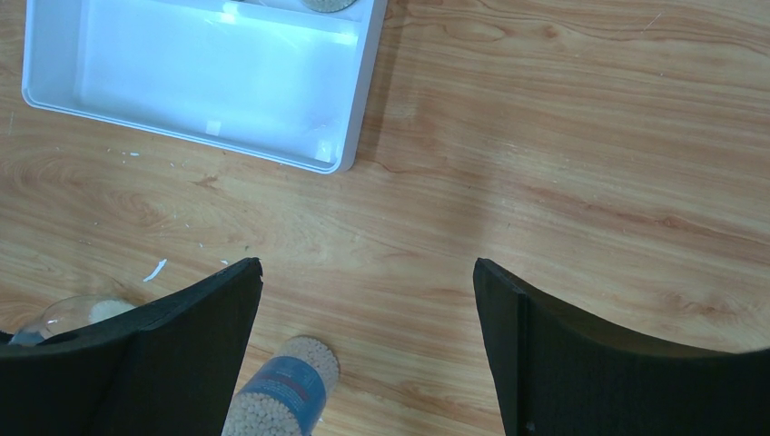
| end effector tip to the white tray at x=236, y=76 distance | 24.1 centimetres |
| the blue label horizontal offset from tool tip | left 5.9 centimetres |
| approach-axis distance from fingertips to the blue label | 0.7 centimetres |
